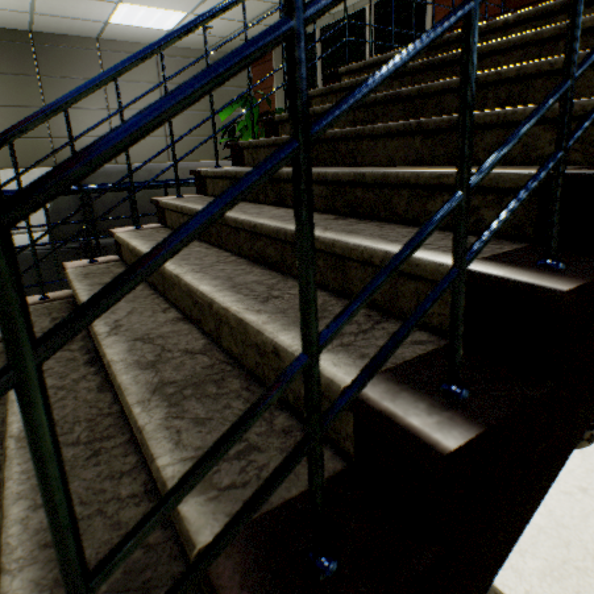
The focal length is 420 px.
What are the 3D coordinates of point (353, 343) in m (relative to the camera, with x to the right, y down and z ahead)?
(0.13, 0.10, 0.94)

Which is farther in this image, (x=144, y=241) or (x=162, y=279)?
(x=144, y=241)

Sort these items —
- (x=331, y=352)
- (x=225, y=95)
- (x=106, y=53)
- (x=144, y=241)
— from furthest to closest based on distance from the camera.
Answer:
1. (x=225, y=95)
2. (x=106, y=53)
3. (x=144, y=241)
4. (x=331, y=352)

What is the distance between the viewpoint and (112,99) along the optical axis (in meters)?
7.77

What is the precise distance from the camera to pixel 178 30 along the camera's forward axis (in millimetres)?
2551

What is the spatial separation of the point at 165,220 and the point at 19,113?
635 cm

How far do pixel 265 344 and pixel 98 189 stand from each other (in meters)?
2.35

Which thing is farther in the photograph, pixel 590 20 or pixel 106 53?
pixel 106 53

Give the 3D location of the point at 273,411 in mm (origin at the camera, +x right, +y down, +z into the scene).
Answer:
(-53, 269, 1024)

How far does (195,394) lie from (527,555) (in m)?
3.23

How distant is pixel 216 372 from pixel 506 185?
917 millimetres

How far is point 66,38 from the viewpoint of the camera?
7.18 meters

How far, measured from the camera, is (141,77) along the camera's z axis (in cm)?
791

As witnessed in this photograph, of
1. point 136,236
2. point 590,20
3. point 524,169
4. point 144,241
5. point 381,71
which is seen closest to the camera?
point 381,71

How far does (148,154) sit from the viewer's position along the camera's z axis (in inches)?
328

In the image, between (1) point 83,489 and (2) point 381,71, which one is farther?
(1) point 83,489

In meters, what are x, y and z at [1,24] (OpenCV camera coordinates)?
(-4.59, -4.27, 6.54)

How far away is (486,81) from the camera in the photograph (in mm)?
1563

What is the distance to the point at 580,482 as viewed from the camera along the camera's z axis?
370 cm

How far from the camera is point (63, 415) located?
1392 millimetres

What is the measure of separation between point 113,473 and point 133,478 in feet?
0.20

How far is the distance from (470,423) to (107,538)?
0.79m

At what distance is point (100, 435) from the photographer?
1.28m
